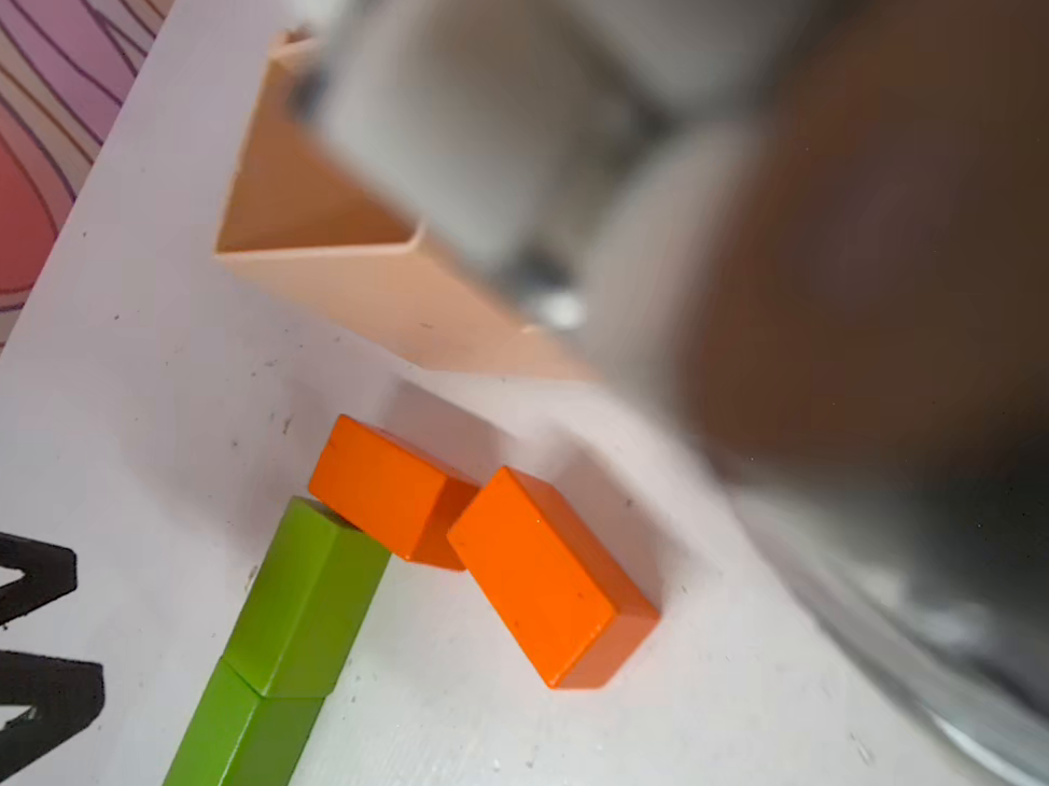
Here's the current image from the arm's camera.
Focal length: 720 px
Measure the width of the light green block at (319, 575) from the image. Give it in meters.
0.040

